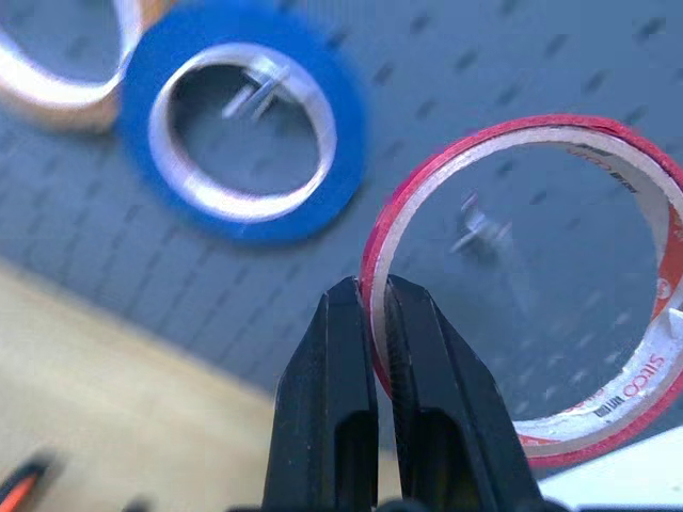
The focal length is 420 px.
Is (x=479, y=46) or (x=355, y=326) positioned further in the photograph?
(x=479, y=46)

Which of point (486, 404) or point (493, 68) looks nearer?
point (486, 404)

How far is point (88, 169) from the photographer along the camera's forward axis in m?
0.225

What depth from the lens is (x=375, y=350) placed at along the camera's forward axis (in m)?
0.091

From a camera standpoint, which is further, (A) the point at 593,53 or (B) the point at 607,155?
(A) the point at 593,53

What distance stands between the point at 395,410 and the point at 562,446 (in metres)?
0.055

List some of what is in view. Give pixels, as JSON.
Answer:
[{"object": "small metal hook", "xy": [477, 229]}, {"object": "red tape ring", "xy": [535, 276]}]

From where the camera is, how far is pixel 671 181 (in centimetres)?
9.1

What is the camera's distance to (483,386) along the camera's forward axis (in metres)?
0.069

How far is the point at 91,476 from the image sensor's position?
249 millimetres

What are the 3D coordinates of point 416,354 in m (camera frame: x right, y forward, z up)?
(0.014, 0.071, -0.017)

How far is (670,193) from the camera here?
0.299 feet

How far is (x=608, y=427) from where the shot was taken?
3.98 inches

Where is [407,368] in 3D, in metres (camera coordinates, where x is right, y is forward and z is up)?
(0.012, 0.070, -0.019)

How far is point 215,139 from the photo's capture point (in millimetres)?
197

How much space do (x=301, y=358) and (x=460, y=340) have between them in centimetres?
2.9

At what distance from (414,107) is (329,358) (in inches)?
5.82
